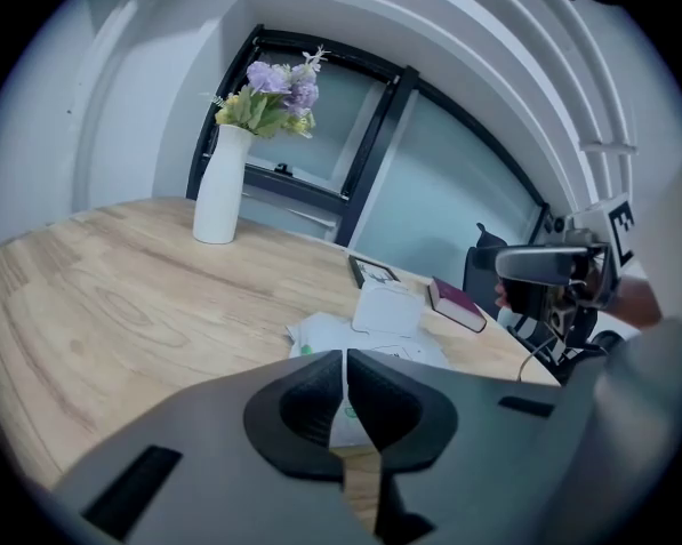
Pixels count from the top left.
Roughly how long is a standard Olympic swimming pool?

A standard Olympic swimming pool is 50 metres long.

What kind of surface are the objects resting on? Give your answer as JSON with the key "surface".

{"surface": "light wood-grain tabletop"}

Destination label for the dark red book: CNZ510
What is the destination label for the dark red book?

The destination label for the dark red book is CNZ510.

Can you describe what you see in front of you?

I see a pale wooden table with a tall white vase of purple and yellow flowers, a dark-framed picture, a dark red book and some white material lying near my gripper. Behind the table are dark-framed windows with frosted-looking panes. On the right, a hand is holding another device with a black-and-white marker on it.

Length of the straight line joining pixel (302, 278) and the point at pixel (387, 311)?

~20.2 cm.

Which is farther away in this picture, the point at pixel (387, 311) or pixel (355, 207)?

Pixel (355, 207).

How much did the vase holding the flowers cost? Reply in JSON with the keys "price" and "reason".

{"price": null, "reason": "The photo doesn't show what the vase cost, so I can't tell."}

